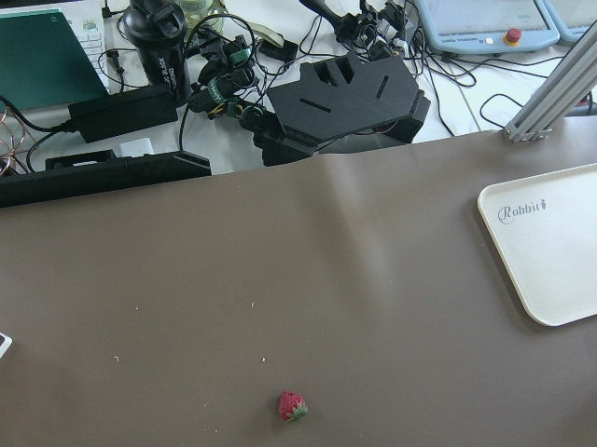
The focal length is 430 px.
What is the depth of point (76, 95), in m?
0.746
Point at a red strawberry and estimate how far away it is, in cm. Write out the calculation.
Position in the image: (293, 409)
Opposite edges: (278, 406), (306, 406)
Span in the image = 306 - 278 = 28 px
Real span ≈ 3.3 cm
Distance from the camera = focal length × real span / span in the image = 430 × 3.3 / 28 = 50.7 cm
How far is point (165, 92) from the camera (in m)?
0.739
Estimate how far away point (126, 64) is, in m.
0.836
